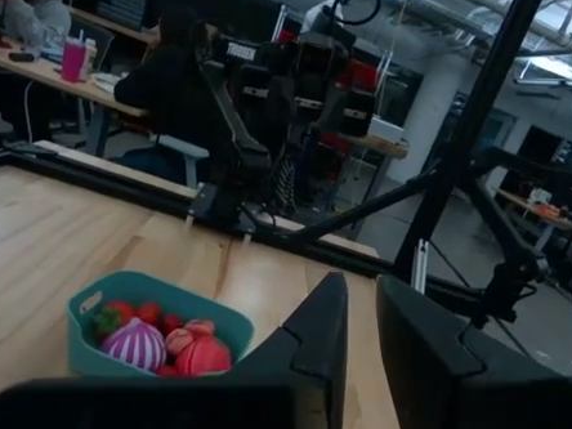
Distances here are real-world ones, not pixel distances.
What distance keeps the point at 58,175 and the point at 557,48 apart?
5251 mm

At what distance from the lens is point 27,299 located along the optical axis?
446mm

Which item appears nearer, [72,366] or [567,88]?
[72,366]

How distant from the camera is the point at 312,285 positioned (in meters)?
0.704

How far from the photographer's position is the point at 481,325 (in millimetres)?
837

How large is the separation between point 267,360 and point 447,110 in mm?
5257

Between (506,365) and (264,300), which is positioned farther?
(264,300)

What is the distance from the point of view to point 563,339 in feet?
9.758

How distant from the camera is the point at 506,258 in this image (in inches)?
31.10

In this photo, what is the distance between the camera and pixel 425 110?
4.844 m

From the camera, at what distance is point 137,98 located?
2.024 m

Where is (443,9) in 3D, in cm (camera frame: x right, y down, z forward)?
(175.4, -227.2, 450.9)

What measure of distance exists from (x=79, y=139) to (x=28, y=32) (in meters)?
0.596

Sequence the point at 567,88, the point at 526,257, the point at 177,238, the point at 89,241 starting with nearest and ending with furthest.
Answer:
the point at 89,241 → the point at 177,238 → the point at 526,257 → the point at 567,88

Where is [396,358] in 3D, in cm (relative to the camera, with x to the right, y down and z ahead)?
(2.3, 3.0, 8.6)

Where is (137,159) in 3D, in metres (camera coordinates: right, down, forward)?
(-0.654, -0.245, 1.922)

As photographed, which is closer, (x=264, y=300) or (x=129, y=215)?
(x=264, y=300)

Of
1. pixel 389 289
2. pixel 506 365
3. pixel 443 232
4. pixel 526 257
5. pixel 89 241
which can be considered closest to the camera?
pixel 506 365

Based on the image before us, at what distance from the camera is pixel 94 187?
77.1cm

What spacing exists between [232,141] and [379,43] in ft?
14.976

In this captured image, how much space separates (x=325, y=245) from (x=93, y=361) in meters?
0.549

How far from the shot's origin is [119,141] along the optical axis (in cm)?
270.3

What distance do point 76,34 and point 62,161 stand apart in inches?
84.56
